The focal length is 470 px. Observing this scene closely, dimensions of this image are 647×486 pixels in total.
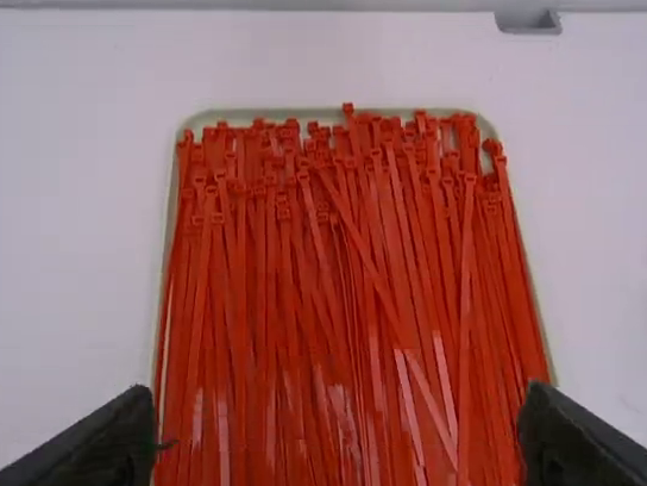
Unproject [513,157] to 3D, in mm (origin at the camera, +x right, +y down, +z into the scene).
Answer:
(161, -72, 387)

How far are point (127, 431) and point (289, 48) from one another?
15.93 inches

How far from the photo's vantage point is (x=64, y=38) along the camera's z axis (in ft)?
1.37

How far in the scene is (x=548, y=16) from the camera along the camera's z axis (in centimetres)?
46.8

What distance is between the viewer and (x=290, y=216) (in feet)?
1.11

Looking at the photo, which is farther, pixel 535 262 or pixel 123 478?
pixel 535 262

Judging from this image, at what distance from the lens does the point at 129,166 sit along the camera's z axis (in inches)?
14.40

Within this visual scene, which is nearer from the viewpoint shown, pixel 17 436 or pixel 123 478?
pixel 123 478

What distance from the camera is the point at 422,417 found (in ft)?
0.95

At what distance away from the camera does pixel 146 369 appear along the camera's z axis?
302mm

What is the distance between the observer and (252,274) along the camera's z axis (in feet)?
1.07

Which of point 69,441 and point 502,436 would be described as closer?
point 69,441

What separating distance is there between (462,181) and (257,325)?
189 millimetres

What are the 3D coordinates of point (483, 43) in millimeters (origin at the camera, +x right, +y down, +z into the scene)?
(155, -193, 442)

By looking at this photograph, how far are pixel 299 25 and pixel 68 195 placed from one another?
0.841 feet

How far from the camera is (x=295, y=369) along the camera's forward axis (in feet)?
0.98

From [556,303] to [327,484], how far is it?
0.20 meters

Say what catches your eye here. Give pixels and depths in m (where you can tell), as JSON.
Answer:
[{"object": "red cable ties", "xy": [350, 248]}, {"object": "beige tray", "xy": [169, 223], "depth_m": 0.339}]
